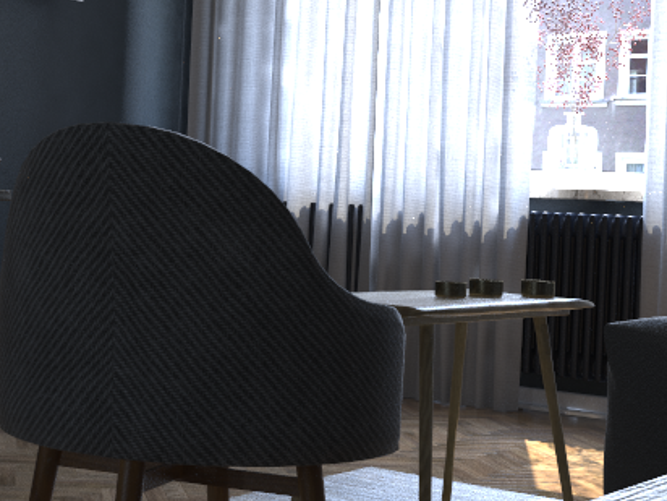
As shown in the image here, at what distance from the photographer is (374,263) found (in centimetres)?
573

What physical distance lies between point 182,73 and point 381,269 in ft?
4.86

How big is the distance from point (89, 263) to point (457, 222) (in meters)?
3.68

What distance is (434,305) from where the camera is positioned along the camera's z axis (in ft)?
8.61

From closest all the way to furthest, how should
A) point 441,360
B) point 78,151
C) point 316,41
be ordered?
point 78,151 → point 441,360 → point 316,41

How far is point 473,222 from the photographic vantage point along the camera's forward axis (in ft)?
17.9

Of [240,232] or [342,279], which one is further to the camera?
[342,279]

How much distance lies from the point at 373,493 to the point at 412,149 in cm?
218

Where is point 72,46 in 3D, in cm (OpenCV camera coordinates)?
(-108, -84, 585)

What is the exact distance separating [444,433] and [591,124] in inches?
60.5

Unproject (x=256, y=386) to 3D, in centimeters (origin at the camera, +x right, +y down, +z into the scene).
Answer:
(-10, 18, 195)

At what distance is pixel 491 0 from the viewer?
539 cm

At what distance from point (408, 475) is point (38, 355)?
2079 mm

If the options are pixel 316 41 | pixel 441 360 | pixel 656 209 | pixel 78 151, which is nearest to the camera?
pixel 78 151

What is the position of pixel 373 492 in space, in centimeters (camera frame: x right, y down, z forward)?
(10, 61, 368)

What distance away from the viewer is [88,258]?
1.94 m

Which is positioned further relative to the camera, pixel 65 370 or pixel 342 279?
pixel 342 279

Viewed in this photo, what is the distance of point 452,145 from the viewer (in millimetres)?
5506

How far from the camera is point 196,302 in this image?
1.92 meters

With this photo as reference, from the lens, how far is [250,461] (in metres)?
1.96

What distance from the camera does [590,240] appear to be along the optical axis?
5.27m

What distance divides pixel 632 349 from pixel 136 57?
4.72 meters

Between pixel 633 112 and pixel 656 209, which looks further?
pixel 633 112
